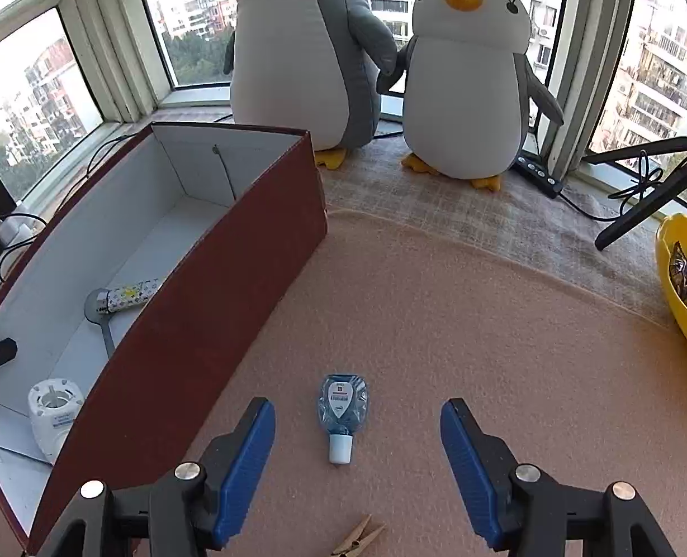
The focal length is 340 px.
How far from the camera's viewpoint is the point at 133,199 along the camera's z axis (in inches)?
11.54

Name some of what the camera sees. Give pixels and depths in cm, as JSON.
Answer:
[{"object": "wooden clothespin", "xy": [345, 552], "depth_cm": 14.7}, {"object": "tabletop", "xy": [467, 353], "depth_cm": 22.5}]

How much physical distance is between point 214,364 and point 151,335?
0.064 meters

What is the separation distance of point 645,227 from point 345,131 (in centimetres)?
36.5

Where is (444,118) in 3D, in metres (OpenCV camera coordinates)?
(0.090, -0.148, 0.282)

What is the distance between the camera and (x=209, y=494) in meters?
0.064

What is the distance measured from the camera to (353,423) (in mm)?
191

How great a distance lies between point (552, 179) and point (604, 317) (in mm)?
167

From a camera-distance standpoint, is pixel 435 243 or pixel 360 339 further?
pixel 435 243

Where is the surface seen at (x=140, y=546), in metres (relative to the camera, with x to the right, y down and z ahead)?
(-0.148, 0.182, 0.155)

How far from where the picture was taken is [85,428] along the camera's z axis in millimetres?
116

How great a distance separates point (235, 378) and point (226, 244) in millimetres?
101

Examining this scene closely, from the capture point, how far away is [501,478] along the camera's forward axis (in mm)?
66

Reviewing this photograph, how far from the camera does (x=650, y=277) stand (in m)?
0.248

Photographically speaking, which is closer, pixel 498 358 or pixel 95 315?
pixel 498 358

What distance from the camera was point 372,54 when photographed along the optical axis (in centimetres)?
28.2

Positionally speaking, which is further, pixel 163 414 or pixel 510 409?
pixel 510 409

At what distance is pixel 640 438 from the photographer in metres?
0.165
